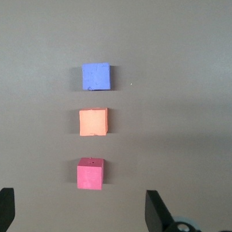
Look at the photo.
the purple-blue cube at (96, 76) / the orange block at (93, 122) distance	11 cm
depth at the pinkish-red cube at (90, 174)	54 cm
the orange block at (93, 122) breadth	7 cm
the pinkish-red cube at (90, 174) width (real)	6 cm
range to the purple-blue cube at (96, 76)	50 cm
